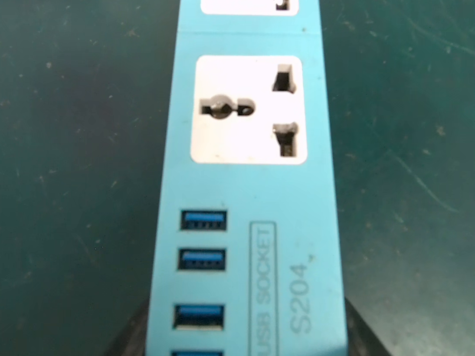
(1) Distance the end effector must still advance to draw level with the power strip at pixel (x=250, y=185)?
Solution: 0.005 m.
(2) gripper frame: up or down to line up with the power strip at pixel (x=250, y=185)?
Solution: Up.
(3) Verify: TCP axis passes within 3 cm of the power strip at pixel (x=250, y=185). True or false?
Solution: False.
